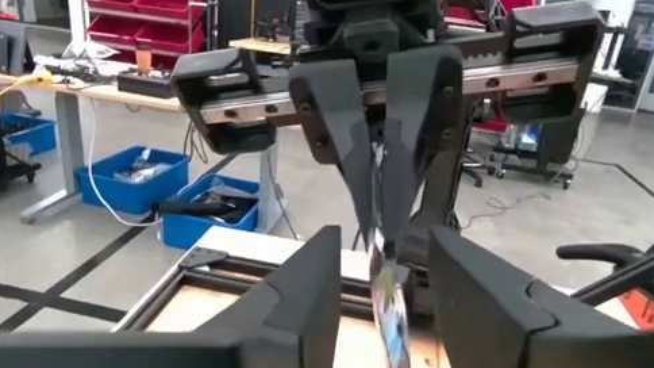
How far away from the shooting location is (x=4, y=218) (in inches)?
94.79

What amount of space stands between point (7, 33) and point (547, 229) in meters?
3.29

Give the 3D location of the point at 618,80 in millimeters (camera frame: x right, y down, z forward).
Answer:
(2317, -821, 3327)

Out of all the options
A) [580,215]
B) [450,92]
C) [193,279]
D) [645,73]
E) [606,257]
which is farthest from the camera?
[645,73]

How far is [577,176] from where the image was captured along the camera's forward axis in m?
3.96

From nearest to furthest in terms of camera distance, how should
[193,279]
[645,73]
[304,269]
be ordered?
[304,269], [193,279], [645,73]

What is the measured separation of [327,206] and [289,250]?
210.6cm

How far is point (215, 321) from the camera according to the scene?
0.06 meters

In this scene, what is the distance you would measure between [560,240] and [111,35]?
4.48 metres

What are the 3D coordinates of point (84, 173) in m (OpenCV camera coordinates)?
(-1.383, -0.059, 2.549)

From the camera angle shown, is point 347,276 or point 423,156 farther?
point 347,276

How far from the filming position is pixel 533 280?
0.239 feet

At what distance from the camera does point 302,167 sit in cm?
345.0

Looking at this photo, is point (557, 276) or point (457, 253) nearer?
point (457, 253)

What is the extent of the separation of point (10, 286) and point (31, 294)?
11.9 cm

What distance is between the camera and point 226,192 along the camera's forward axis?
249.2 cm

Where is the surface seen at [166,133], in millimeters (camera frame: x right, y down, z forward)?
(-1290, -411, 3580)

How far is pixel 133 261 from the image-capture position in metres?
2.17

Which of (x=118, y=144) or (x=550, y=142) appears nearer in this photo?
(x=118, y=144)

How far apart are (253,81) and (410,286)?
48.8 centimetres

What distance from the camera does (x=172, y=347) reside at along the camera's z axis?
36mm

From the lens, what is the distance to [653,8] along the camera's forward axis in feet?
15.96

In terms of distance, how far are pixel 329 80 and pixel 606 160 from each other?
529.0 cm
